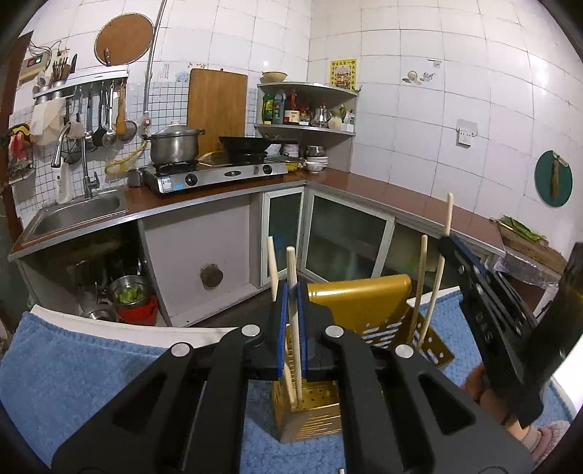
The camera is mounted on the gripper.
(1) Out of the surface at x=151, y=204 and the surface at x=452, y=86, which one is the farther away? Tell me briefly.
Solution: I think the surface at x=452, y=86.
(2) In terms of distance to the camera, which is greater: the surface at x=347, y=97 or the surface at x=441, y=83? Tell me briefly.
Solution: That would be the surface at x=347, y=97.
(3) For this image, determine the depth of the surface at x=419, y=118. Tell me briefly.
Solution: Close to 118.1 cm.
